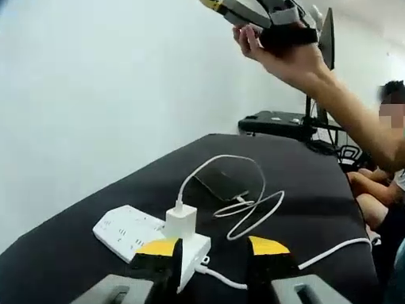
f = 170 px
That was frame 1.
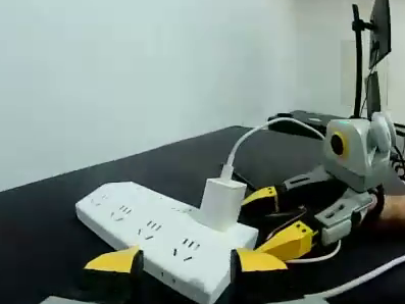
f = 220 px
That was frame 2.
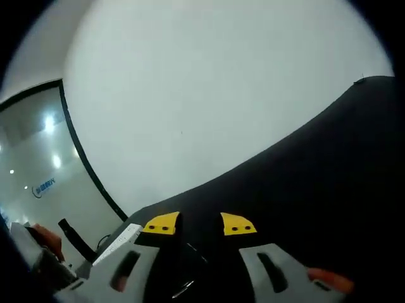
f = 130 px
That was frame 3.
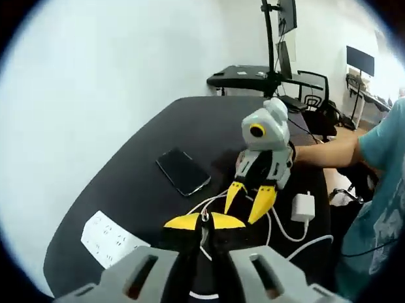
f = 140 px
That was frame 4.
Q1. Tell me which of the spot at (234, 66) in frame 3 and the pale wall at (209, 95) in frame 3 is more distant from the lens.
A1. the pale wall at (209, 95) in frame 3

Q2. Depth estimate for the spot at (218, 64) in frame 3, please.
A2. ~273 millimeters

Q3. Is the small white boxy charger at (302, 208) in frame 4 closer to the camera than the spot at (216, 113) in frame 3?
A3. yes

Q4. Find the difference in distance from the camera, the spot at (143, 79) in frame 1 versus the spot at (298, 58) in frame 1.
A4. ~367 millimeters

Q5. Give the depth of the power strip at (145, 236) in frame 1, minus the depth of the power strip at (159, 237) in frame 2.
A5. 43 millimeters

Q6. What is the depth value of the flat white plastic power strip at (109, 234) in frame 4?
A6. ~189 millimeters

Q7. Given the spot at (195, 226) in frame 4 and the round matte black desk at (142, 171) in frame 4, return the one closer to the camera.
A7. the spot at (195, 226) in frame 4

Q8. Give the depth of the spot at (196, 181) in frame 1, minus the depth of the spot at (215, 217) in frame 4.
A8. 365 millimeters

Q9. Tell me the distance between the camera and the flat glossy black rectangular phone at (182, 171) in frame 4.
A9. ~339 millimeters

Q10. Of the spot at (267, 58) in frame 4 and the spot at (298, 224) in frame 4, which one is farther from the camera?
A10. the spot at (267, 58) in frame 4

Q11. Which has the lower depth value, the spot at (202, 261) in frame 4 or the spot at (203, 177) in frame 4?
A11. the spot at (202, 261) in frame 4

